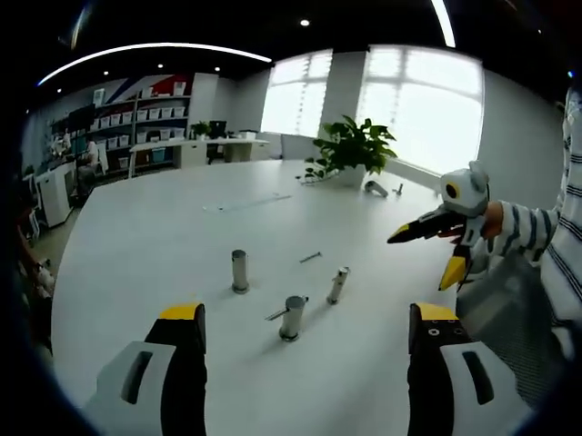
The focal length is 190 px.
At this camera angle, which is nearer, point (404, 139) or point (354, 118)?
point (404, 139)

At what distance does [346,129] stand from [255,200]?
569 millimetres

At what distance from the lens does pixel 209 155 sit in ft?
11.198

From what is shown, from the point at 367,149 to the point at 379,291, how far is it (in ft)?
2.467

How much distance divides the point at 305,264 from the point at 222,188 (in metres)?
0.465

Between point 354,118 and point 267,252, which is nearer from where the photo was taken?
point 267,252

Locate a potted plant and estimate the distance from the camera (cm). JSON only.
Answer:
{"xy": [350, 150], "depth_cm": 85.2}

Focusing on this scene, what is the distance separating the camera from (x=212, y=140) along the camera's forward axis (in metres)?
2.765

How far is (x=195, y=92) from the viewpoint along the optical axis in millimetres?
3626

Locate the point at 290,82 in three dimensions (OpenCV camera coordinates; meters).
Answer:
(-0.269, -2.860, 3.158)

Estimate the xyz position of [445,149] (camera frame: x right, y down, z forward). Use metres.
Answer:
(1.756, -0.902, 1.779)

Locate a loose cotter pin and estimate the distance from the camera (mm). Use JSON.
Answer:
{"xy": [310, 257], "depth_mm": 364}

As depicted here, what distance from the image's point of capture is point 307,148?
1.599 meters

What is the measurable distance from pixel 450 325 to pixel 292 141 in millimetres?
1570

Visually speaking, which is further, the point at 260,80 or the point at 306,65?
the point at 260,80

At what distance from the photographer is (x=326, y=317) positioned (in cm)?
24.5

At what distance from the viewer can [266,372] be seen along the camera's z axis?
15.8cm

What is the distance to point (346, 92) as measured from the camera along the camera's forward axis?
2.384 m

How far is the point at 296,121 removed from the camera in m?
3.319
